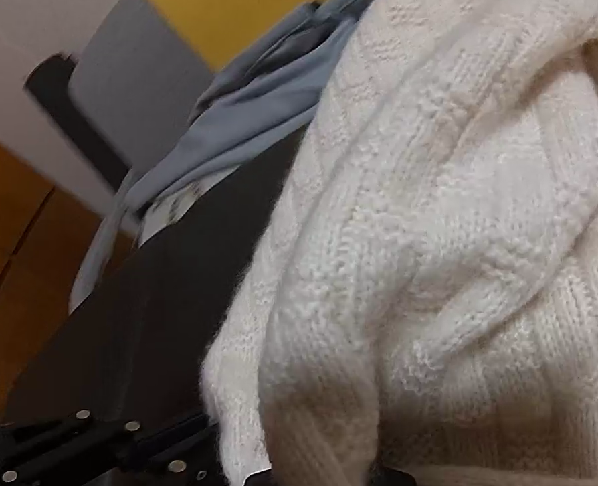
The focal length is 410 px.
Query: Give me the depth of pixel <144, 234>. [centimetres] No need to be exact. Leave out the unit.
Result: 84
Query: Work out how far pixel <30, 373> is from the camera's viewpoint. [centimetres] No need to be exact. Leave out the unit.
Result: 71
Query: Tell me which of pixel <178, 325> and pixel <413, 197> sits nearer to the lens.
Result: pixel <413, 197>
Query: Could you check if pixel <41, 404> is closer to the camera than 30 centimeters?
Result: no
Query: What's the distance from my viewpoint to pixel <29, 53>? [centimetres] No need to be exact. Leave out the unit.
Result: 107
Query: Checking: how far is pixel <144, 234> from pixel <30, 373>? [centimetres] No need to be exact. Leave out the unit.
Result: 39
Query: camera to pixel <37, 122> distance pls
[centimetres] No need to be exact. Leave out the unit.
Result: 127
